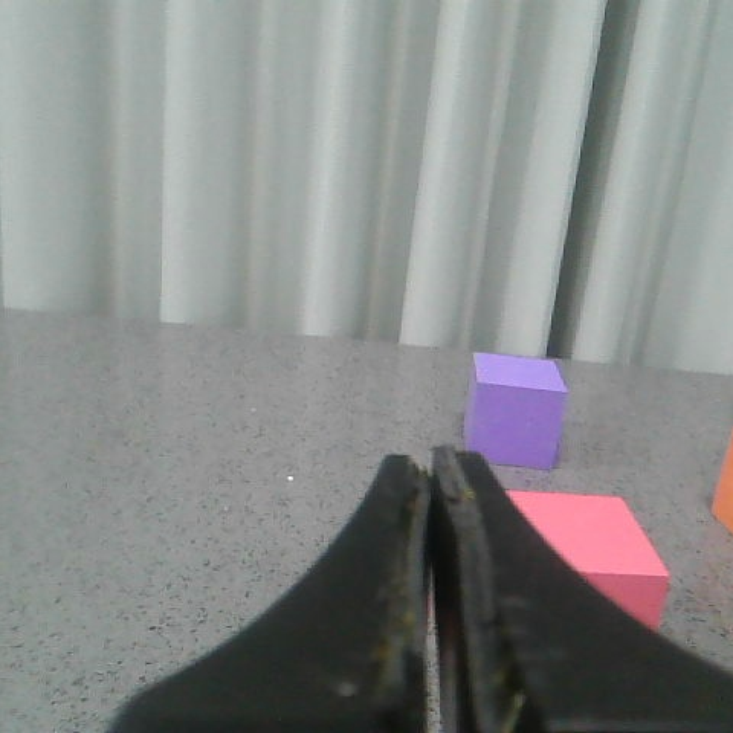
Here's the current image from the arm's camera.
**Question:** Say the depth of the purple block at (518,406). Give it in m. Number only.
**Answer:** 0.499

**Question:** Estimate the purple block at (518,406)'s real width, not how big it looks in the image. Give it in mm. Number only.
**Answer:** 64

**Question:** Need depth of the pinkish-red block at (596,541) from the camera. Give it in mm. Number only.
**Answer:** 326

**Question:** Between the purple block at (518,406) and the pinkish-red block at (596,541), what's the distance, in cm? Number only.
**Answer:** 17.9

